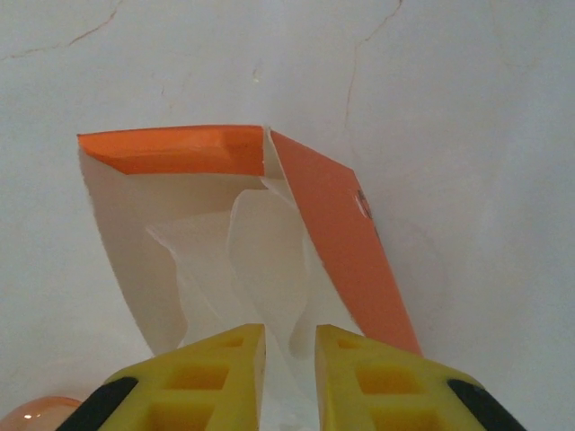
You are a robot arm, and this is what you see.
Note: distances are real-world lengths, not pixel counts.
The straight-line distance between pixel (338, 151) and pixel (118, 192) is 13.6 cm.
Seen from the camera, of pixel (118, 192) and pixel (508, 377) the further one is pixel (508, 377).
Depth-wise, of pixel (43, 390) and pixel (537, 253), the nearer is pixel (537, 253).
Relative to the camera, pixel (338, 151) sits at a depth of 20.4 cm.
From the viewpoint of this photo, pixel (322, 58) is 21.0 cm away.
